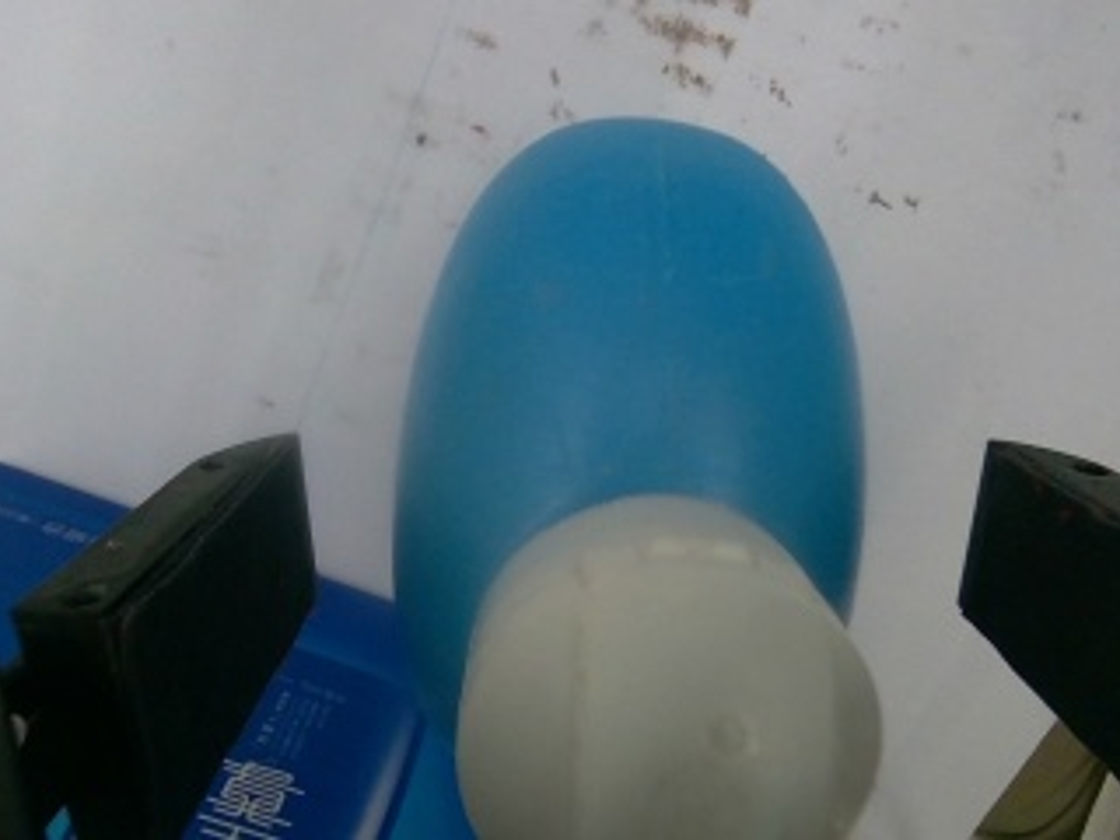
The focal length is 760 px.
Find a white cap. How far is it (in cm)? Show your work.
Position in the image: (670, 708)
Endpoints: (467, 668), (862, 668)
Size in the image = 862 - 467 = 395 px
Real size ≈ 2.8 cm
Distance from the camera = focal length × real size / size in the image = 760 × 2.8 / 395 = 5.4 cm
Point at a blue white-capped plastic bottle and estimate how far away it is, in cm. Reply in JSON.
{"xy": [628, 505], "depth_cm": 6.3}
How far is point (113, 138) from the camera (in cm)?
22.0
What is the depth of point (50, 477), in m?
0.248
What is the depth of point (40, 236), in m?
0.227
